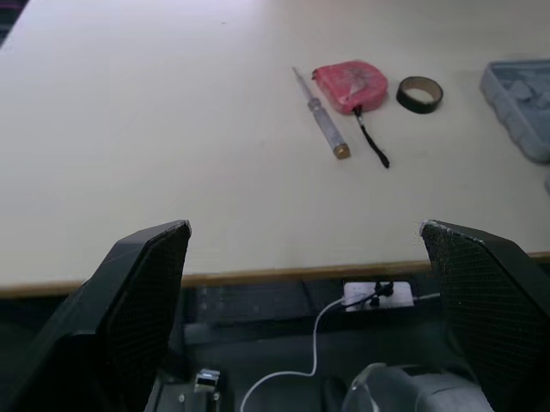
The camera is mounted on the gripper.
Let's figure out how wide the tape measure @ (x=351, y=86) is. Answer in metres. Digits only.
0.060
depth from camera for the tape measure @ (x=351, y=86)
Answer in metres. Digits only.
0.311
